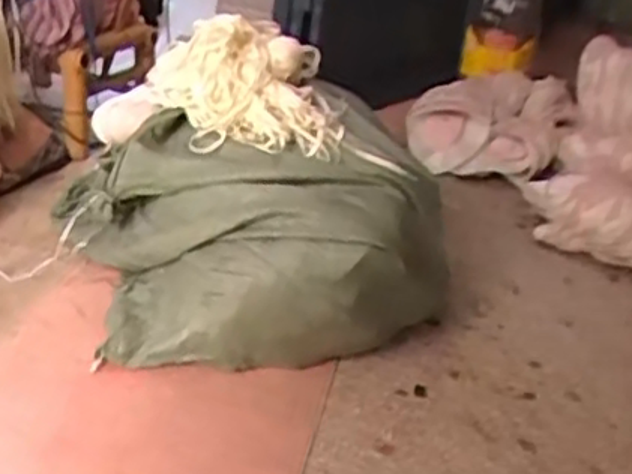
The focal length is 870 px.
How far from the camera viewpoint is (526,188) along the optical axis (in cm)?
208.6

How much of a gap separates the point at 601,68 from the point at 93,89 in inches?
49.43

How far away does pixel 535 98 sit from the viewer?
230.9 cm

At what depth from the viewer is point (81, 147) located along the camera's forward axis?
1.912 meters

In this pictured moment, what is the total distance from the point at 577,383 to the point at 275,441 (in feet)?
1.744

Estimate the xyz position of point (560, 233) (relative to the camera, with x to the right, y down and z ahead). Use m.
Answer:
(0.521, -0.008, 1.864)

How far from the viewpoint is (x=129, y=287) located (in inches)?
57.99

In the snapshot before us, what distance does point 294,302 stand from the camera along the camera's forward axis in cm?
130.6

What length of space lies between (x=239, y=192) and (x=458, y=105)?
1101mm

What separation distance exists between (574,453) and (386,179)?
0.514 metres

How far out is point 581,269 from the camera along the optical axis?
179.3 cm

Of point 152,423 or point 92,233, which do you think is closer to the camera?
point 152,423

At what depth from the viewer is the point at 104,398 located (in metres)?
1.302

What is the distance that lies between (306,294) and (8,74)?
34.03 inches

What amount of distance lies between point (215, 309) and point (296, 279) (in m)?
0.146

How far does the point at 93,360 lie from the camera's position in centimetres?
133.1

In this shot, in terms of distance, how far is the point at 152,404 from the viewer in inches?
51.51

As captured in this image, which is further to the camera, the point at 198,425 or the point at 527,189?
the point at 527,189

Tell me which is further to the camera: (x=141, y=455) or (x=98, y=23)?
(x=98, y=23)

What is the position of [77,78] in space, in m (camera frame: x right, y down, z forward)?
(-0.503, -0.334, 1.824)

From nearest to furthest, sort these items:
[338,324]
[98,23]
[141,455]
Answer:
[141,455], [338,324], [98,23]

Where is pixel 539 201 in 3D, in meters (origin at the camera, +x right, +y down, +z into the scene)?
(0.510, -0.080, 1.992)

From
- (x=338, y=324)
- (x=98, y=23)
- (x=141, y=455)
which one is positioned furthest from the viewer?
(x=98, y=23)
